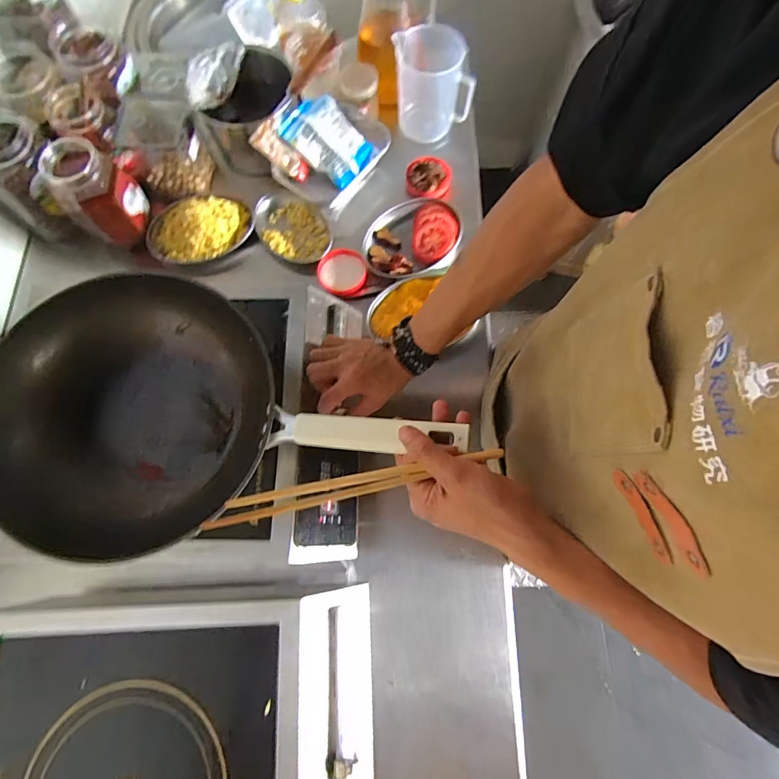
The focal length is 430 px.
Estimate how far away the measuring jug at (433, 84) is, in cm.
77.9
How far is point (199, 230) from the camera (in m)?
0.707
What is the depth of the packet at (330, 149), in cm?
75.1
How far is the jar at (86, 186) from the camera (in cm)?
68.4
